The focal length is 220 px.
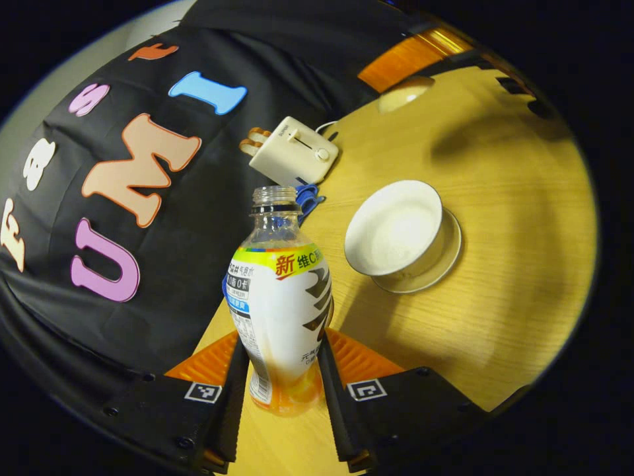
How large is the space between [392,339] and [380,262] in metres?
0.079

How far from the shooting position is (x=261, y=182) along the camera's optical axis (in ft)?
2.276

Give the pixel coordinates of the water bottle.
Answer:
(279, 297)

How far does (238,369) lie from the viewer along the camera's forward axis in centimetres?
8.1

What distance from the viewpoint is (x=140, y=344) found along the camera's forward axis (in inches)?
18.64

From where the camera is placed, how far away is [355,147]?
0.438m

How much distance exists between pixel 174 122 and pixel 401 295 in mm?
845

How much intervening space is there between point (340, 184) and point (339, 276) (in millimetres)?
219

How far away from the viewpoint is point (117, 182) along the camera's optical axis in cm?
43.3

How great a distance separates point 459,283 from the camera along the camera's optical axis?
13.7cm

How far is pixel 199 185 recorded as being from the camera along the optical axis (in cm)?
59.4

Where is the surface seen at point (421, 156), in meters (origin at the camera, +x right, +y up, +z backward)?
(0.149, 0.126, -0.250)

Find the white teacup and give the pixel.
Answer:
(398, 228)

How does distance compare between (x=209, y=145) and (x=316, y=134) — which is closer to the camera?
(x=316, y=134)

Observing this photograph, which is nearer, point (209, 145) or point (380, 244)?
point (380, 244)

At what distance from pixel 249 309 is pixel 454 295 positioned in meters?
0.147

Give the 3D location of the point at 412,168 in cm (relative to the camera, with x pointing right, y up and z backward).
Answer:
(13.2, 10.4, -25.2)

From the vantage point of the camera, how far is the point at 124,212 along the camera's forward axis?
462mm
